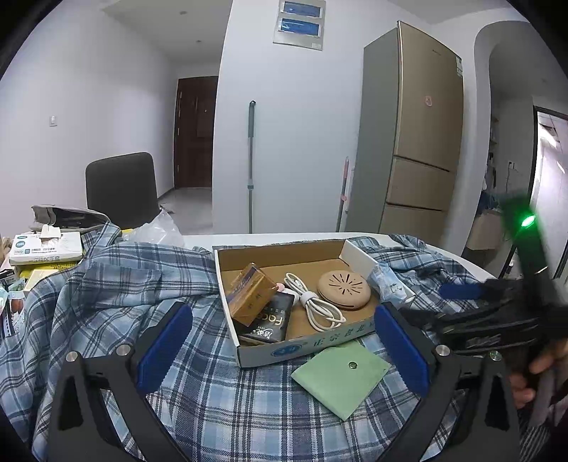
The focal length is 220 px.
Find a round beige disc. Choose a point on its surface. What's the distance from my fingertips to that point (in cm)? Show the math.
Where the fingertips would meet: at (283, 297), depth ≈ 13.1 cm
Round beige disc: at (343, 289), depth ≈ 30.4 cm
Forward = object depth − fingertip depth = 30.4 − 13.1 = 17.3 cm
Right of the fingertips ≈ 8.7 cm
Down from the fingertips ≈ 3.6 cm
Straight-line distance = √(forward² + right² + down²) = √(17.3² + 8.7² + 3.6²) = 19.7 cm
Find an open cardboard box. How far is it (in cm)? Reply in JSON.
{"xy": [302, 347], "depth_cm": 19.7}
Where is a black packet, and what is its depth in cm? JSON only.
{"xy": [269, 323], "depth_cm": 21.7}
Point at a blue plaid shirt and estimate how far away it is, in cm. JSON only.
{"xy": [117, 284], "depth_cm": 22.1}
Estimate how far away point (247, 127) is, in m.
1.222
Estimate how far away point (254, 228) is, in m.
1.507
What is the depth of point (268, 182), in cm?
139.0
